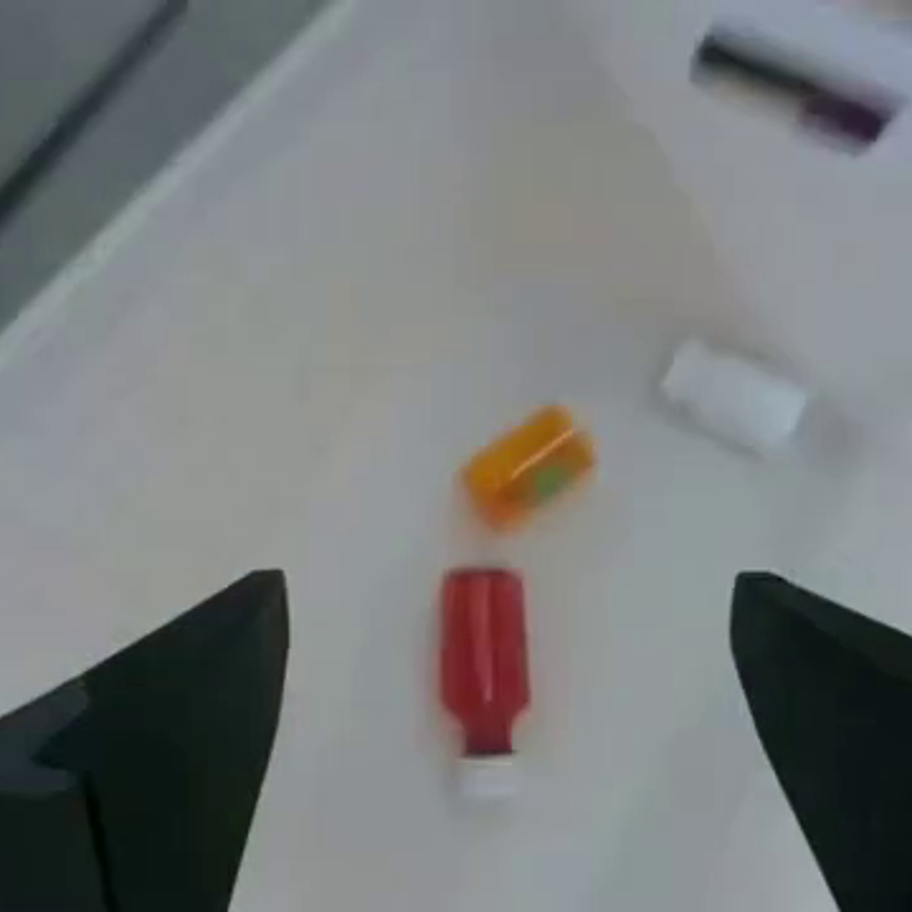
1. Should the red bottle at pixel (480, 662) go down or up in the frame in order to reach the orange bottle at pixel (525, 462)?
Up.
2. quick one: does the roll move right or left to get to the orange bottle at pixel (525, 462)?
Left.
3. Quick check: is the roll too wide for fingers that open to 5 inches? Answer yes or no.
No.
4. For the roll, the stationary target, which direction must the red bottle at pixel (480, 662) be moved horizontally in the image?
Right.
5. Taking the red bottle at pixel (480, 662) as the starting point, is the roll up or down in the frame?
Up.
